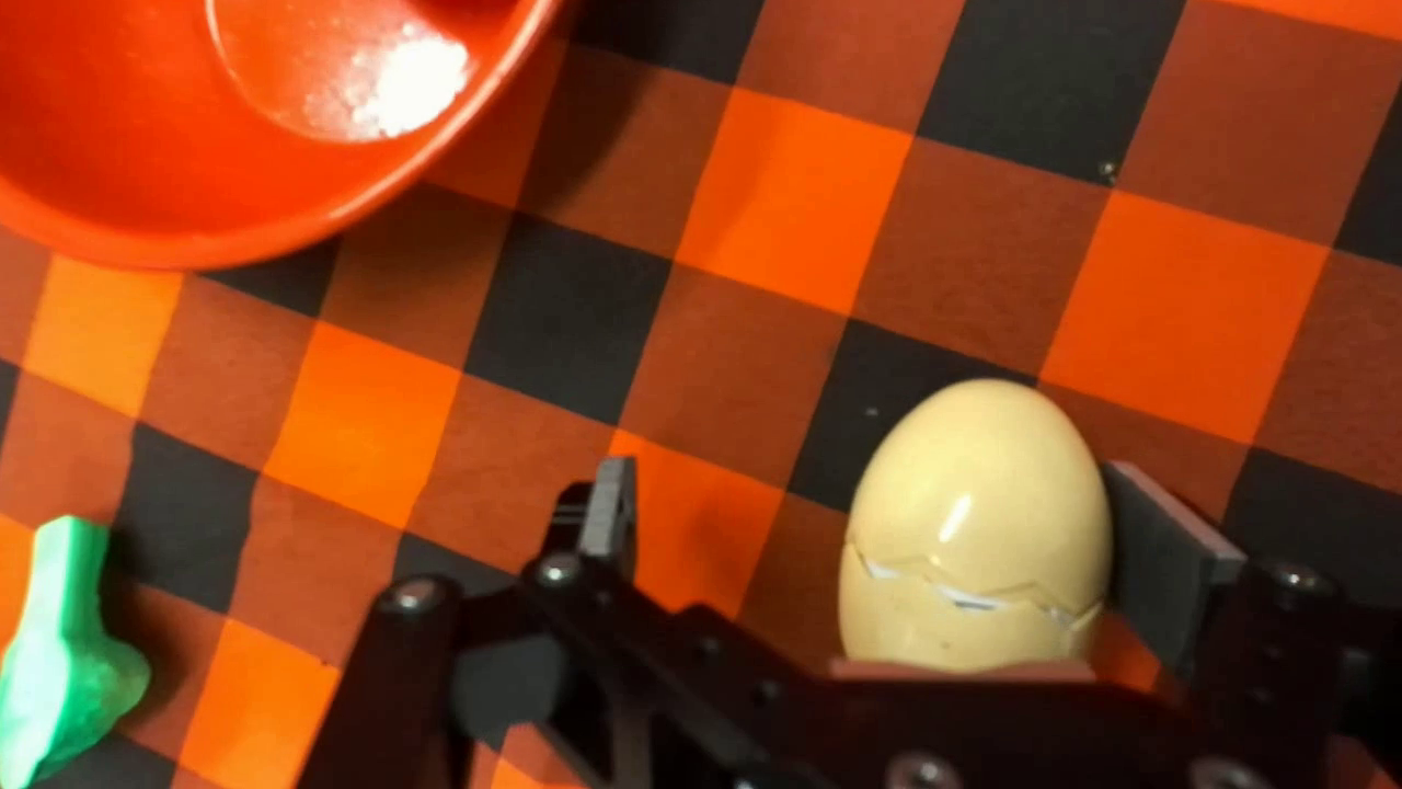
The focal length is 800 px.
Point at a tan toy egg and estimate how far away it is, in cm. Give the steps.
Position in the image: (976, 551)
Edges: (852, 510), (1110, 542)
Apparent size = sqrt((1110 - 852)^2 + (542 - 510)^2) = 260 px
True size ≈ 4.5 cm
Distance from the camera = focal length * true size / apparent size = 800 * 4.5 / 260 = 13.8 cm
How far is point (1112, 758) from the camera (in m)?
0.085
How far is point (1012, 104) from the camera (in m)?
0.176
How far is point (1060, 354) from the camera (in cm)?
17.4
